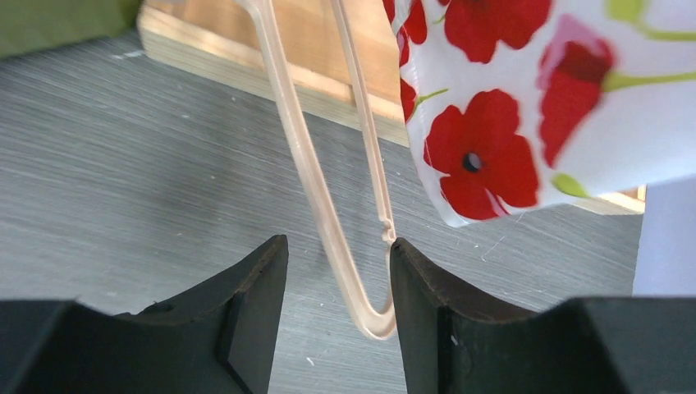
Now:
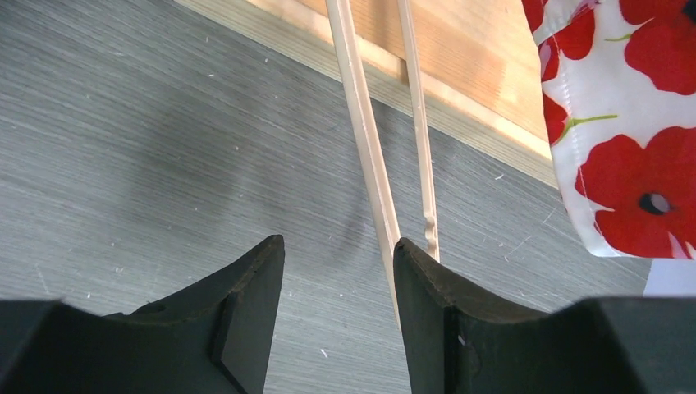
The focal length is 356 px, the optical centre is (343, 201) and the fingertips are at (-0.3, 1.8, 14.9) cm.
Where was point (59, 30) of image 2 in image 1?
[52, 92]
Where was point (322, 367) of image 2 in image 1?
[310, 375]
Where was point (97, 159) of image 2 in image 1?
[90, 198]
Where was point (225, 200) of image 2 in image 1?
[205, 224]
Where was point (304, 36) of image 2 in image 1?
[259, 75]
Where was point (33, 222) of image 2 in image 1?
[36, 256]
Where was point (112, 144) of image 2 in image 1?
[103, 184]
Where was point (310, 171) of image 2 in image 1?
[281, 192]
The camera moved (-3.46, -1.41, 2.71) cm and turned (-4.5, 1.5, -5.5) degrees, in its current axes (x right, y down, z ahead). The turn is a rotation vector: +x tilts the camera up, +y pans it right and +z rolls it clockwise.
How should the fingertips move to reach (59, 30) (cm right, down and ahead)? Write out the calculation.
In image 1: (52, 92)
Lens distortion: small, but the point shifts too little to triangulate reliably
Estimated depth ≈ 21.6 cm
Right of the camera ≈ -17.5 cm
Down from the camera ≈ -10.5 cm
From the fingertips = (right, down, depth) - fingertips = (-17.5, -10.5, 21.6) - (-0.3, 1.8, 14.9) = (-17.2, -12.3, 6.7) cm
Between the fingers? no
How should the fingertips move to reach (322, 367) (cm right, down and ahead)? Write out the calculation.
In image 1: (310, 375)
Lens distortion: small
With the camera's turn undone = (310, 375) rotated by (4.5, -1.5, 5.5) degrees = (287, 338)
Disparity in x = 287 - 322 = -35 px
Pixels from centre = 287 - 343 = -56 px
Depth = (focal length · move right - pixels from centre · move ahead) / disparity = (356 · (-3.46) - (-56) · 2.71) / (-35) = (-1231.76 - (-151.76)) / (-35) = -1080 / (-35) = 30.9 cm
Right of the camera = (x - centre x) · depth / focal length = (322 - 343) · 30.9 / 356 = -1.8 cm
Down from the camera = (y - centre y) · depth / focal length = (367 - 201) · 30.9 / 356 = 14.4 cm
From the fingertips = (right, down, depth) - fingertips = (-1.8, 14.4, 30.9) - (-0.3, 1.8, 14.9) = (-1.5, 12.6, 16.0) cm
Between the fingers? no
